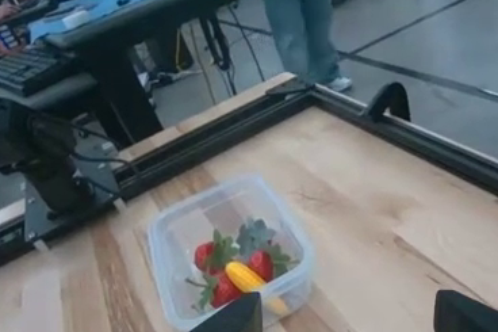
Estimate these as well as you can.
How far the fingers are from the red strawberry located at (x=259, y=260) (centimeters)?
26 cm
